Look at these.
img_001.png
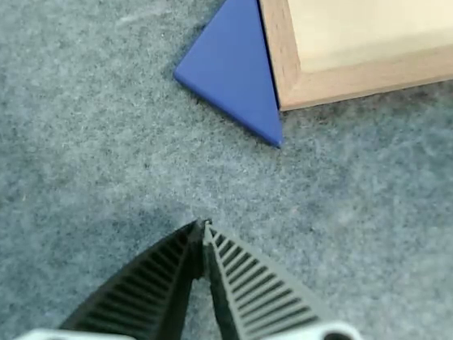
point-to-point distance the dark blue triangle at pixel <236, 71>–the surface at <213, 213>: 5 cm.
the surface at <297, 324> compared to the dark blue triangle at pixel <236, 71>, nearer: The surface at <297, 324>.
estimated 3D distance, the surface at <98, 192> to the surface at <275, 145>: 7 cm.
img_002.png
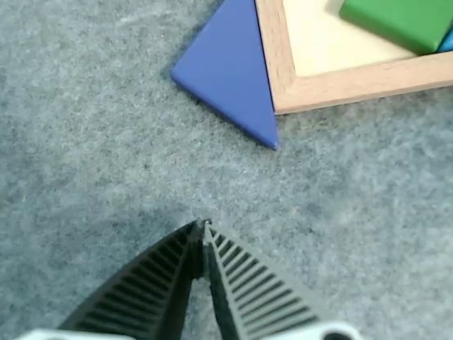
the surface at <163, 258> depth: 11 cm.
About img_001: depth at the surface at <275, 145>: 13 cm.
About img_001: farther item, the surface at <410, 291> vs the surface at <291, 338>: The surface at <410, 291>.
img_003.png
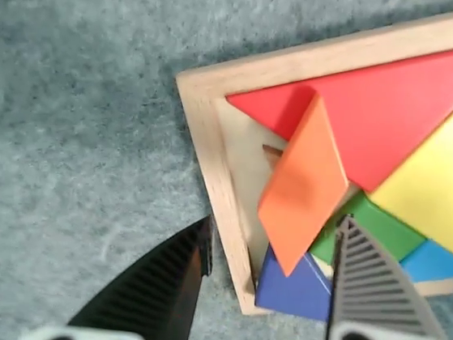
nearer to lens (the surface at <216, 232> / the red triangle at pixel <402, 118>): The red triangle at pixel <402, 118>.
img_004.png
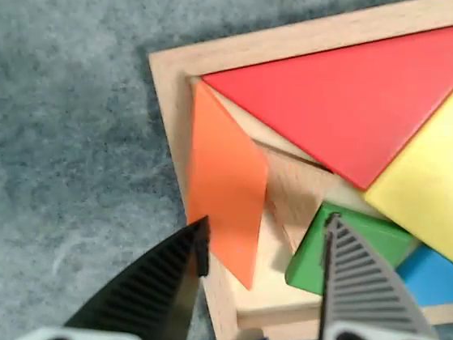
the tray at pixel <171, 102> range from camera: 12 cm.
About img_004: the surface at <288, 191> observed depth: 13 cm.
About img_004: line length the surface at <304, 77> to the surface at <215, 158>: 4 cm.
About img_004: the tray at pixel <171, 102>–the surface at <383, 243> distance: 9 cm.
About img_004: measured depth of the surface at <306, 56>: 12 cm.
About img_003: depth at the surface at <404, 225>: 15 cm.
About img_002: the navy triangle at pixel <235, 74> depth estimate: 13 cm.
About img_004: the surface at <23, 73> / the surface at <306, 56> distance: 10 cm.
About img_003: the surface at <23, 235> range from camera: 18 cm.
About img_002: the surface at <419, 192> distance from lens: 13 cm.
